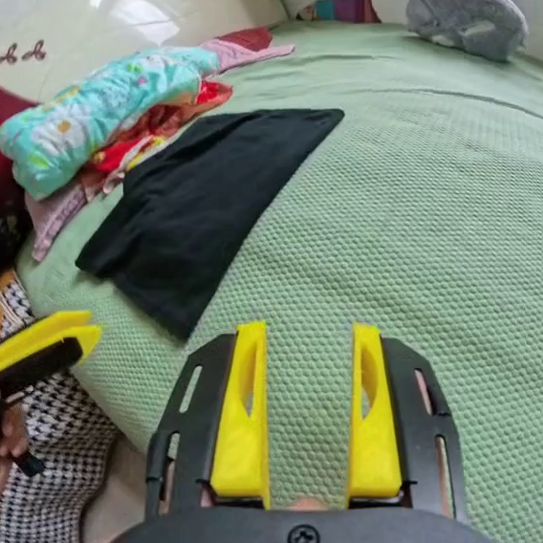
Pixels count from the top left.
Measured from the camera, the farther of the spot at pixel (230, 239) and the spot at pixel (119, 201) is the spot at pixel (119, 201).
The distance from the camera to the spot at pixel (135, 400) is 21.0 cm.
The front-to-back separation from the spot at pixel (528, 337) back to the spot at pixel (436, 191) is 9.4 cm.
Relative to the camera, the spot at pixel (329, 326) sits at a depth of 18.2 cm.
In camera coordinates, the spot at pixel (267, 515) has a depth of 3.9 cm.
Straight-line distance, the spot at pixel (528, 337) to the spot at pixel (230, 239): 26.0 cm.
